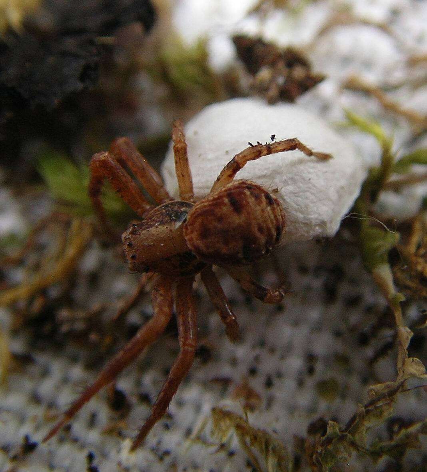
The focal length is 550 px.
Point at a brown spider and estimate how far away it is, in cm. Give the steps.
Pixel: (185, 250)
Edge pixels: (133, 448), (251, 146)
Span in pixels = √((251 − 133)² + (448 − 146)²) = 324 px
True span ≈ 1.2 cm
Depth = focal length × true span ÷ span in pixels = 550 × 1.2 ÷ 324 = 2.0 cm
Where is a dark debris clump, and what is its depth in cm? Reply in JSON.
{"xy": [275, 69], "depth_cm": 2.2}
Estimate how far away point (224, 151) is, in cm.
2.0
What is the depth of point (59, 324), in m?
0.022
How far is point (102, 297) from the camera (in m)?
0.022
